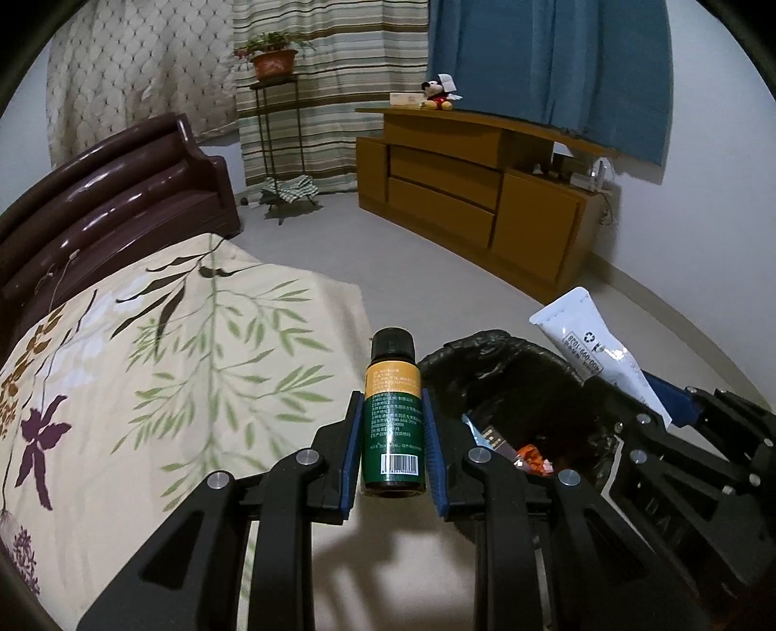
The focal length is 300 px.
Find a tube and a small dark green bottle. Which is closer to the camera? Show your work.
Tube: at (597, 349), depth ≈ 12.6 cm
Small dark green bottle: at (392, 423), depth ≈ 10.0 cm
Compare the depths: 10.0 < 12.6
Closer: small dark green bottle
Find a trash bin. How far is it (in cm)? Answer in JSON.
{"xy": [509, 369], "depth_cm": 34.6}
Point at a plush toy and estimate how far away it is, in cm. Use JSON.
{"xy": [439, 94], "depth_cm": 113.5}
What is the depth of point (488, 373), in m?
0.350
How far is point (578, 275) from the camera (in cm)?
125.4
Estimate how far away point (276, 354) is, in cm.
18.9
